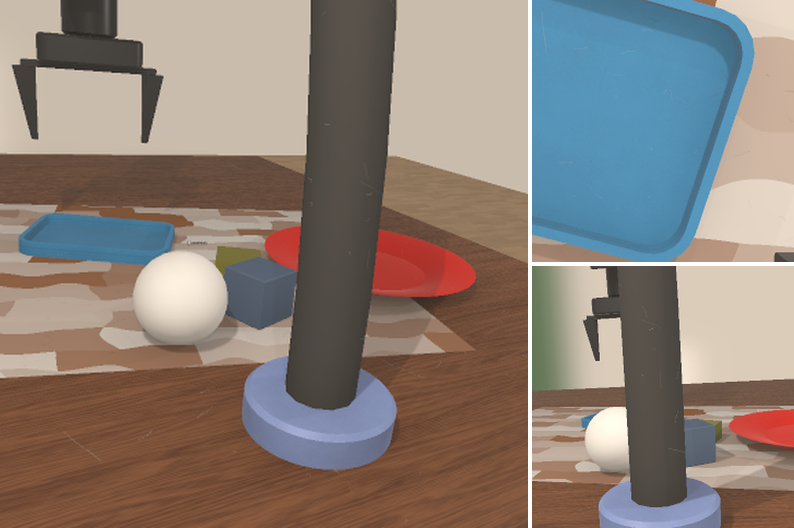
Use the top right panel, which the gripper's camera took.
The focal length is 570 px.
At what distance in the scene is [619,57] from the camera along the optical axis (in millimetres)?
231

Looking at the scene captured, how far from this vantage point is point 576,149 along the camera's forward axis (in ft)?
0.768

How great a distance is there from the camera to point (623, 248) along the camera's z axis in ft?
0.766

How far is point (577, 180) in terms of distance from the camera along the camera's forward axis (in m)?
0.236

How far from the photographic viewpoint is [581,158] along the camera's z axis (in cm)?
23.5

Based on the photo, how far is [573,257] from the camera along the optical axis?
245 millimetres

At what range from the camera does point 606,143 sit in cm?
23.6
